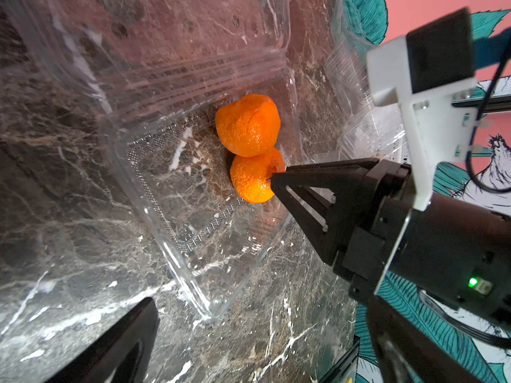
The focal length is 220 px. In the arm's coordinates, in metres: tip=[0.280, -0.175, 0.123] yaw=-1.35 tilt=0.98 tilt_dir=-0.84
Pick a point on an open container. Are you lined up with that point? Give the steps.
Open container: pixel (177, 265)
Going straight down, the gripper lands at: (145, 253)
Error right in the picture ≈ 0.025 m
Error up in the picture ≈ -0.017 m
Picture right, in the arm's axes = (cos(yaw), sin(yaw)) = (cos(-1.35), sin(-1.35)) = (0.219, -0.976)
Picture up, in the arm's axes = (-sin(yaw), cos(yaw)) = (0.976, 0.219)
Move = error right × picture right + error up × picture up = 0.025 × (0.219, -0.976) + (-0.017) × (0.976, 0.219) = (-0.011, -0.028) m
Target = tip + move = (0.280, -0.175) + (-0.011, -0.028) = (0.269, -0.203) m
Distance to move = √((-0.011)² + (-0.028)²) = 0.030 m
Lined up (within 0.02 m)? 0.030 ≥ 0.02, so no
